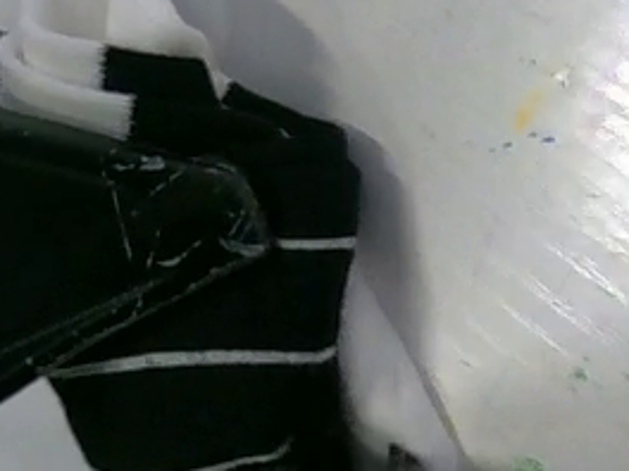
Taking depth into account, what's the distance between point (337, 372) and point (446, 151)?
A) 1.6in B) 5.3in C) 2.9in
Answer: A
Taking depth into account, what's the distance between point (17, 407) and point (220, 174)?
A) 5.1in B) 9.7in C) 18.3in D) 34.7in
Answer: A
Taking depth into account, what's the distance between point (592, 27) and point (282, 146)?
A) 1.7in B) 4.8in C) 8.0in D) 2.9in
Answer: A
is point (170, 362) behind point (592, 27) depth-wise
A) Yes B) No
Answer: A
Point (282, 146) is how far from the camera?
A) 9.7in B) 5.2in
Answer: B
